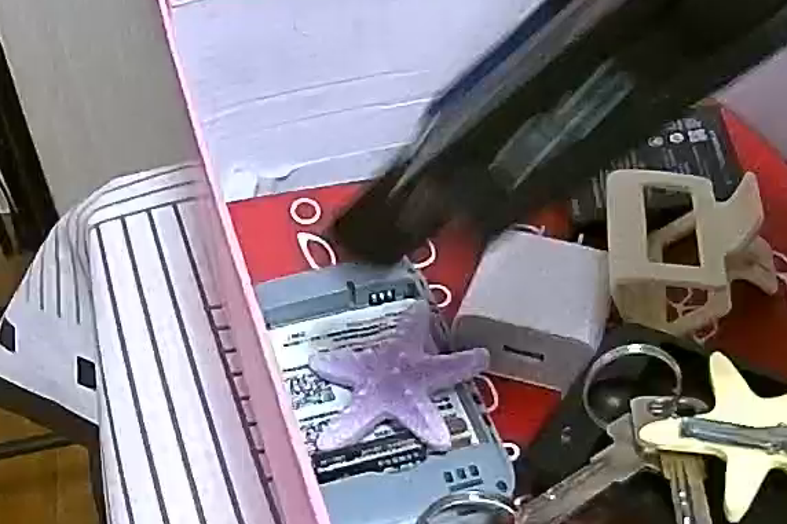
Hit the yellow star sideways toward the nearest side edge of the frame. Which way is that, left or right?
right
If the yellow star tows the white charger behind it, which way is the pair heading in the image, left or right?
right
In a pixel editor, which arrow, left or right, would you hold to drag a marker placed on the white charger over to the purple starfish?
left
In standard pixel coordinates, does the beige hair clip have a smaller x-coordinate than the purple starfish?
no
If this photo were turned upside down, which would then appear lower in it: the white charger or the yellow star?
the white charger
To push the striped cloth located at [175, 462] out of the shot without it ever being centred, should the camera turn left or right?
right
